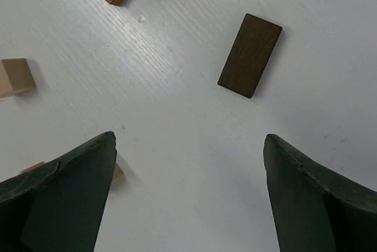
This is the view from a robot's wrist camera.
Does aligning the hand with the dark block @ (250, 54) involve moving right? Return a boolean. True
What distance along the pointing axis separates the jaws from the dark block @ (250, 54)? 107 millimetres.
